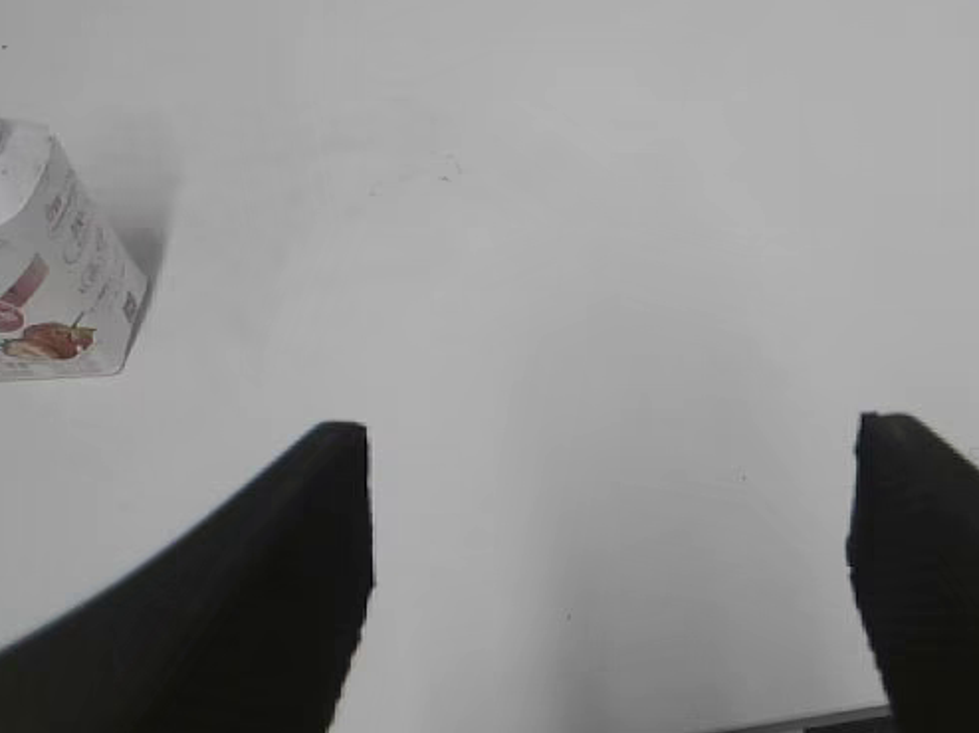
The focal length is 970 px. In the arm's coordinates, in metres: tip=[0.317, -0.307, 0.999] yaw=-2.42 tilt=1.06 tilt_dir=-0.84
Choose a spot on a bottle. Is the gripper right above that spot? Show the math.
Bottle: pixel (46, 272)
Spot straight below the gripper: below the image
Offset right in the image ≈ -0.227 m
Offset up in the image ≈ 0.189 m
Image right, in the arm's axes = (cos(yaw), sin(yaw)) = (cos(-2.42), sin(-2.42)) = (-0.751, -0.661)
Image up, in the arm's axes = (-sin(yaw), cos(yaw)) = (0.661, -0.751)
Move = offset right × image right + offset up × image up = -0.227 × (-0.751, -0.661) + 0.189 × (0.661, -0.751) = (0.295, 0.008) m
Target = tip + move = (0.317, -0.307) + (0.295, 0.008) = (0.612, -0.299) m
Distance to move = √(0.295² + 0.008²) = 0.295 m
Lined up (within 0.02 m)? 0.295 ≥ 0.02, so no
